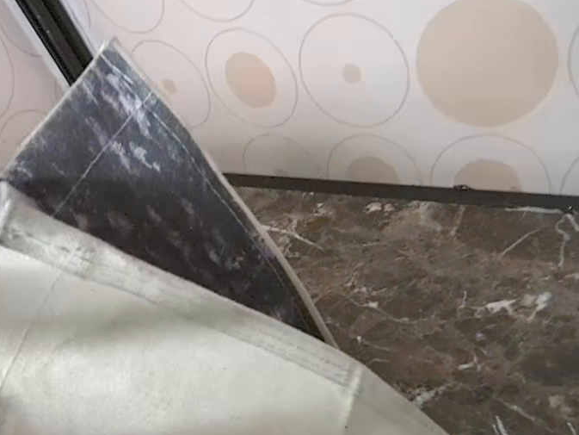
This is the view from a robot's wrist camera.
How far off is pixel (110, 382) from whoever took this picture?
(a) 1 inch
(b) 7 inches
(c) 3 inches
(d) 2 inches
(b)
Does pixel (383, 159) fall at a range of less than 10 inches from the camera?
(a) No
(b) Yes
(a)
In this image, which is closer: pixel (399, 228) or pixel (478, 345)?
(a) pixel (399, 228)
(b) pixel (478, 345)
(b)
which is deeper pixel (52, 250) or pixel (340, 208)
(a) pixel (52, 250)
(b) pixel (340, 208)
(b)
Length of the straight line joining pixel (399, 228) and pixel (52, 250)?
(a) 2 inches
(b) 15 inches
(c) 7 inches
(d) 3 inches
(b)
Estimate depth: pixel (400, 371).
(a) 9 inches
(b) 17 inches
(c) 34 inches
(b)
